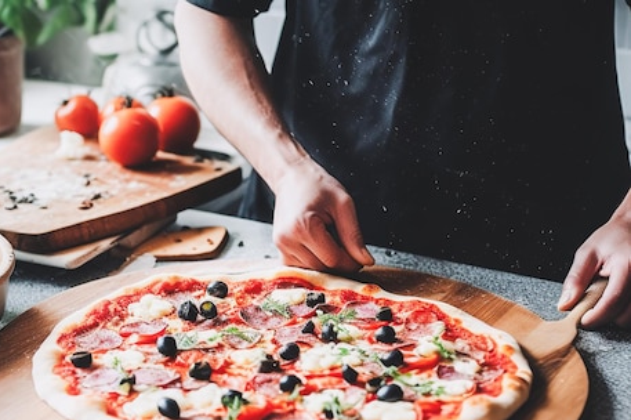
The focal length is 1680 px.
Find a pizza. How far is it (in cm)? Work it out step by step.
Location: (276, 370)
Endpoints: (36, 362), (529, 375)
Apparent size = sqrt((529 - 36)^2 + (375 - 362)^2) = 493 px
Real size ≈ 37.3 cm
Distance from the camera = focal length * real size / apparent size = 1680 * 37.3 / 493 = 127.1 cm
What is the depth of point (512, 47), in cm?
150.0
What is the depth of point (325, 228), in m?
1.418
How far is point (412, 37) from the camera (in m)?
1.518
